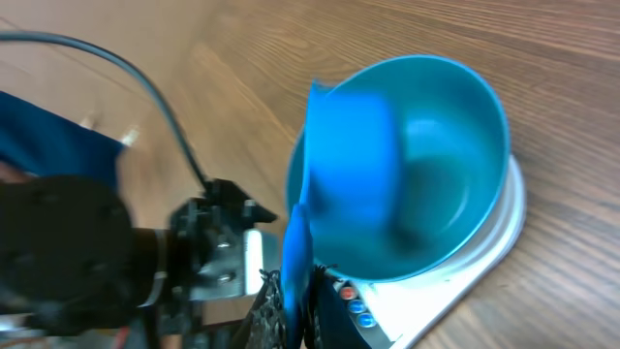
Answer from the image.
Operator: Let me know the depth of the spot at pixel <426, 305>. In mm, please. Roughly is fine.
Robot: 240 millimetres
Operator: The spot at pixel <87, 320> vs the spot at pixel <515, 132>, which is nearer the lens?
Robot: the spot at pixel <87, 320>
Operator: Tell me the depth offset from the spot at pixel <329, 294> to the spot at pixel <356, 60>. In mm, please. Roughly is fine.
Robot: 349 millimetres
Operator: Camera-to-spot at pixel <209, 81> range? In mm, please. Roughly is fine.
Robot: 711 millimetres
